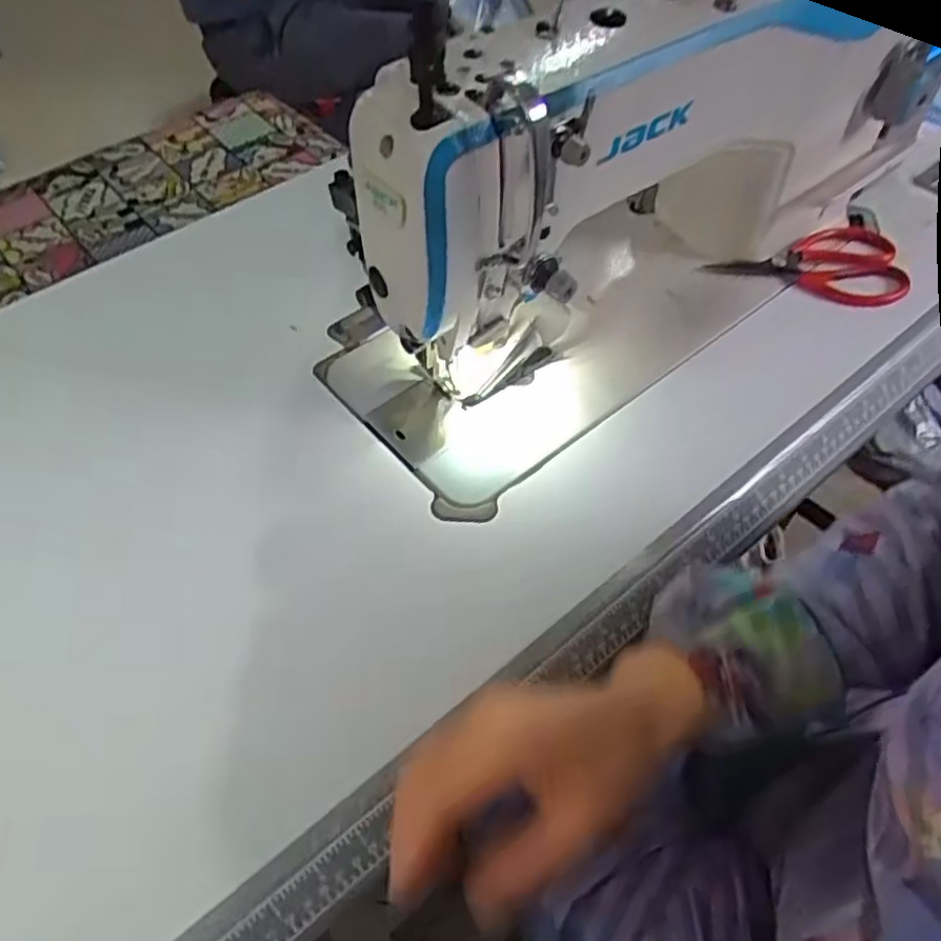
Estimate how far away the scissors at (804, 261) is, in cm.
64.0
